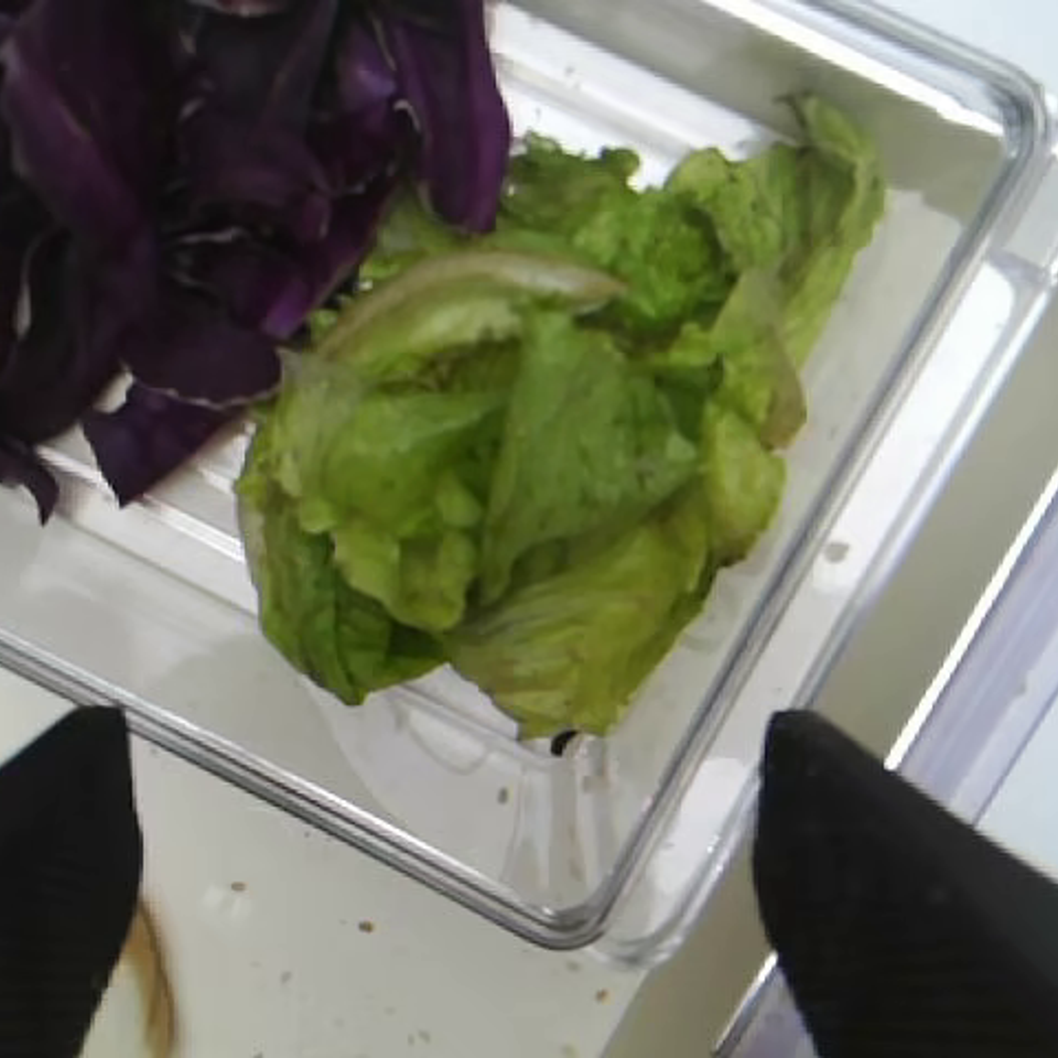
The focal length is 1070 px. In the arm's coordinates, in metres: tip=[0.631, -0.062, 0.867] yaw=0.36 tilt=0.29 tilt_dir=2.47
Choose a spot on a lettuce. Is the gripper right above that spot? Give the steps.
Lettuce: pixel (534, 488)
Where the gripper would land: (505, 633)
Error right in the picture ≈ 0.006 m
Error up in the picture ≈ 0.029 m
Picture right, in the arm's axes = (cos(yaw), sin(yaw)) = (cos(0.36), sin(0.36)) = (0.936, 0.352)
Picture up, in the arm's axes = (-sin(yaw), cos(yaw)) = (-0.352, 0.936)
Move = error right * picture right + error up * picture up = 0.006 * (0.936, 0.352) + 0.029 * (-0.352, 0.936) = (-0.005, 0.029) m
Target = tip + move = (0.631, -0.062) + (-0.005, 0.029) = (0.626, -0.033) m
Length of the move = sqrt((-0.005)^2 + 0.029^2) = 0.029 m
Lined up (within 0.02 m)? 0.029 >= 0.02, so no
